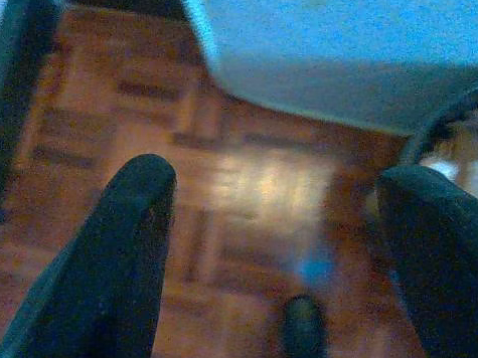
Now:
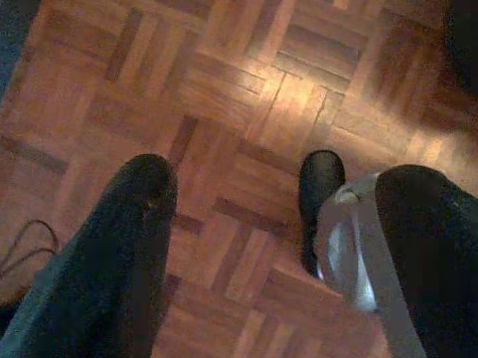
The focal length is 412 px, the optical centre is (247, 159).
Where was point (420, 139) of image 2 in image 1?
[367, 330]
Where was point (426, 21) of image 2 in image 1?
[348, 215]
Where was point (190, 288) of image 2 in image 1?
out of view
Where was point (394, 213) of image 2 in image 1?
on the gripper
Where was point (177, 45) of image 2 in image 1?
hidden
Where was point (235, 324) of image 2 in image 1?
out of view
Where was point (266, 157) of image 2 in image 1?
out of view
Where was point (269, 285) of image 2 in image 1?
out of view
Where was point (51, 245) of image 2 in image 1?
out of view
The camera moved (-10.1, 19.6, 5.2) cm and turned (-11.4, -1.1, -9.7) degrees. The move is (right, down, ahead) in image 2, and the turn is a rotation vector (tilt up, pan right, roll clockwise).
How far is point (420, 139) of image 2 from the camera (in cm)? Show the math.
Match in image 1: (367, 330)
Lens distortion: small
Without the rotation = (367, 330) rotated by (11.4, 1.1, 9.7) degrees = (346, 258)
Parallax in y = 258 - 139 = 119 px
Pixels from centre = 258 - 159 = 99 px
Depth = (focal length * move down - pixels from centre * move ahead) / parallax = (412 * 19.6 - 99 * 5.2) / 119 = (8075.2 - 514.8) / 119 = 7560.4 / 119 = 63.5 cm
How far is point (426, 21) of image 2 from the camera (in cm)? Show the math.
Match in image 1: (348, 215)
Lens distortion: small
Without the rotation = (348, 215) rotated by (11.4, 1.1, 9.7) degrees = (351, 150)
Parallax in y = 150 - 21 = 129 px
Pixels from centre = 150 - 159 = -9 px
Depth = (focal length * move down - pixels from centre * move ahead) / parallax = (412 * 19.6 - (-9) * 5.2) / 129 = (8075.2 - (-46.8)) / 129 = 8122 / 129 = 63.0 cm
